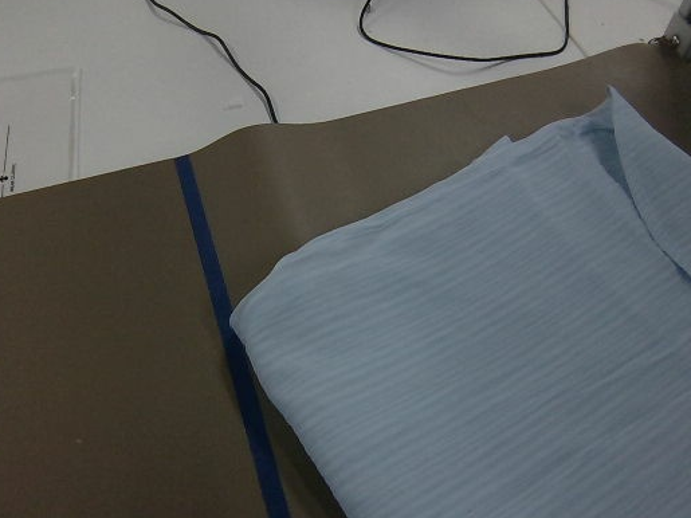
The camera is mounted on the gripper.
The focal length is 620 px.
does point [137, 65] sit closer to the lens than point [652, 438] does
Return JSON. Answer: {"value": false}
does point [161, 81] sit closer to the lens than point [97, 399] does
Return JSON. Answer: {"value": false}
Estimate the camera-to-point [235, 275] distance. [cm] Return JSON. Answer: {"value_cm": 36.3}
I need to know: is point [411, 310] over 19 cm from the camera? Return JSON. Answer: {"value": true}
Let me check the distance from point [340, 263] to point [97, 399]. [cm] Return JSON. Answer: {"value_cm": 14.5}
